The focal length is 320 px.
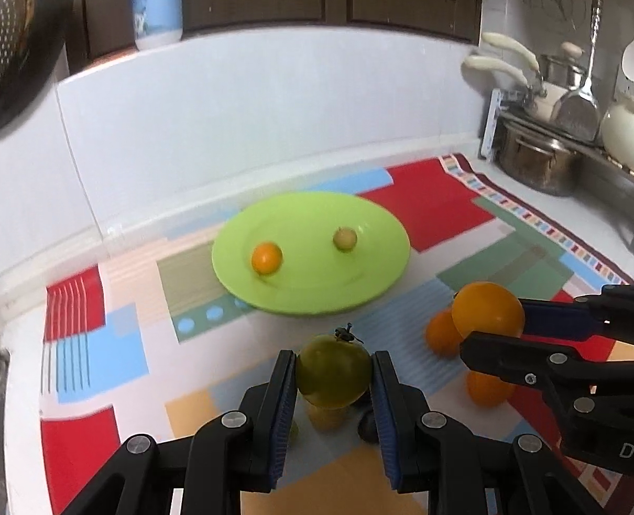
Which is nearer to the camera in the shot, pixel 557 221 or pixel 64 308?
pixel 64 308

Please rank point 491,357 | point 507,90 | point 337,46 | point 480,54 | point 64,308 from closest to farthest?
1. point 491,357
2. point 64,308
3. point 337,46
4. point 480,54
5. point 507,90

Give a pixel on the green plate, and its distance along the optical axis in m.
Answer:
[369,284], 0.305 m

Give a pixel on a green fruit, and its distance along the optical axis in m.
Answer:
(333, 369), 0.102 m

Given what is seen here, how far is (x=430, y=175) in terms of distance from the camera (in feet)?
1.692

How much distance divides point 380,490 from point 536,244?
381mm

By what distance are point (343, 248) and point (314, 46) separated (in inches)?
10.45

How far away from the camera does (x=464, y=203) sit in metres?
0.459

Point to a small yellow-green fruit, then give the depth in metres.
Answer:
(345, 238), 0.348 metres

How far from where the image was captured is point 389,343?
265mm

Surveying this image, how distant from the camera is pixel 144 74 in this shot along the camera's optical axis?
0.273 meters

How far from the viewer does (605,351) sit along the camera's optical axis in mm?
230

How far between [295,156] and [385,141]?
0.541ft

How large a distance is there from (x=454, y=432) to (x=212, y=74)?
0.389 m

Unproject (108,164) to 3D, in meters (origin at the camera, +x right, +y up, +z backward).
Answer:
(-0.242, 0.111, -0.307)

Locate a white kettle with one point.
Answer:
[633,135]

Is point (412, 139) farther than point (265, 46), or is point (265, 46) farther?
point (412, 139)

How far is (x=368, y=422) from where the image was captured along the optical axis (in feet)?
0.628

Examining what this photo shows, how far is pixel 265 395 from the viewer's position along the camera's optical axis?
0.293ft

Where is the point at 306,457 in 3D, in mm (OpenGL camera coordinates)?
(-9, -137, -191)

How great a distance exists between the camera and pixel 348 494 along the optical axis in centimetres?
16.8
